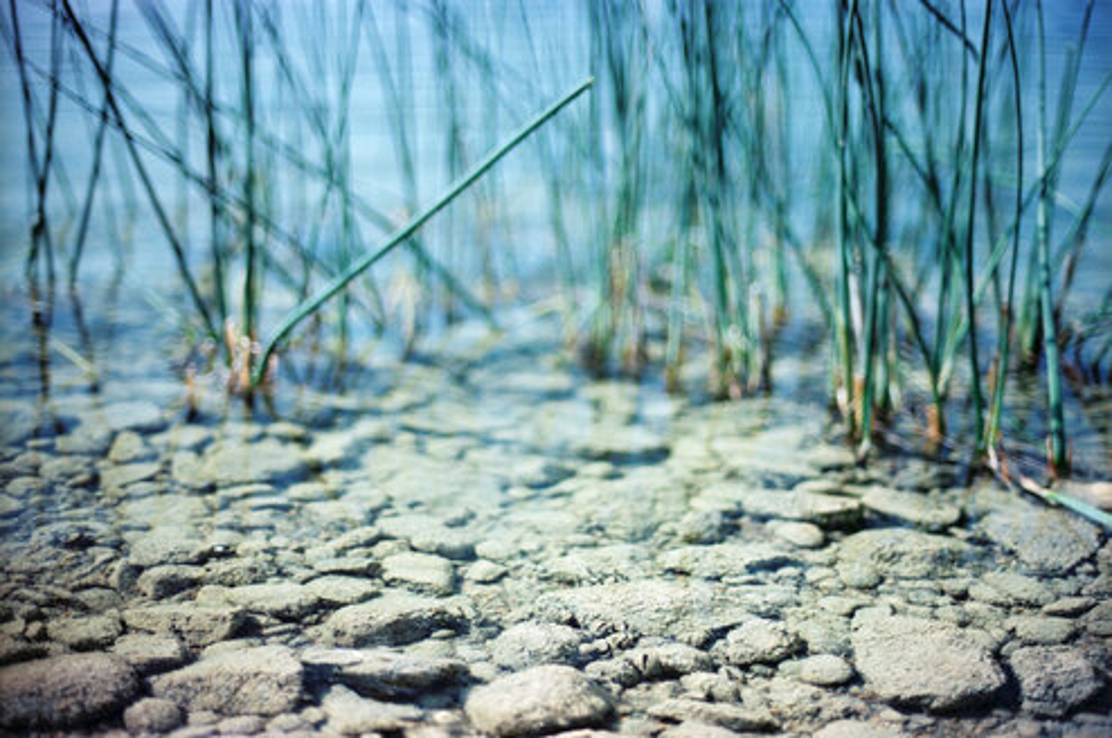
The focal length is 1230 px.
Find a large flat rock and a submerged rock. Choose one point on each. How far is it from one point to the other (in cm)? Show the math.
Large flat rock: at (926, 662), depth: about 96.7 cm
Submerged rock: at (647, 608), depth: about 104.9 cm
Gap in the image plane: about 21.5 cm
Depth gap = 104.9 - 96.7 = 8.2 cm
Distance = sqrt(gap in the image plane^2 + depth gap^2) = sqrt(21.5^2 + 8.2^2) = 23.0 cm
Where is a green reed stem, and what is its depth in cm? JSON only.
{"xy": [406, 230], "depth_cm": 117.4}
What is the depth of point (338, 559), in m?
1.11
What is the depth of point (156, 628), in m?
0.98
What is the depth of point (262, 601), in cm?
103.0
